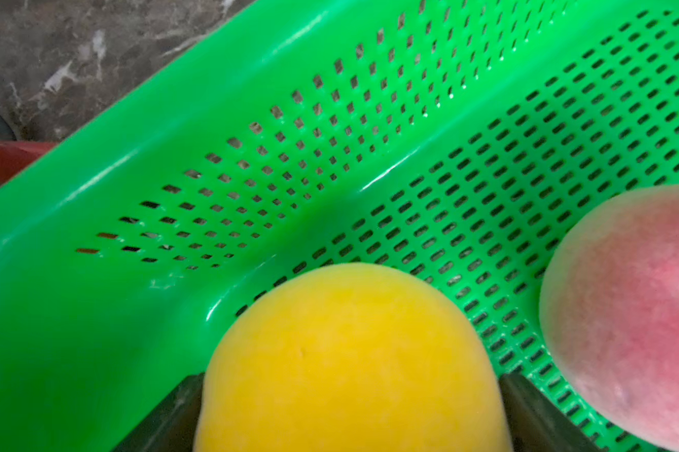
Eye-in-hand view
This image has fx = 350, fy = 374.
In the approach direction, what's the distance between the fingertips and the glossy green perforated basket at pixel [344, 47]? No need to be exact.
Around 0.04 m forward.
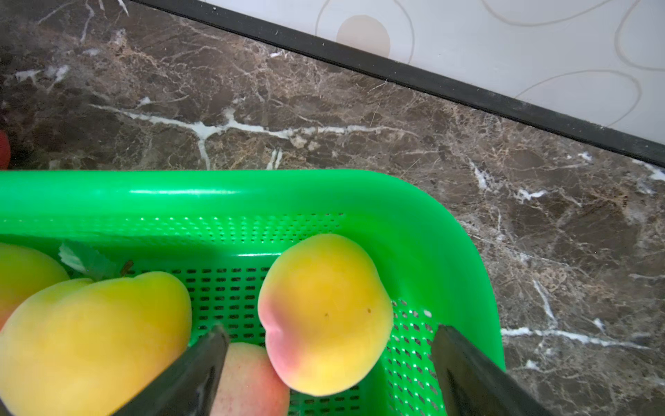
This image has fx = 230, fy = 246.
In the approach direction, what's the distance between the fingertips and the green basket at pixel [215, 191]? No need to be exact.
Around 0.03 m forward.
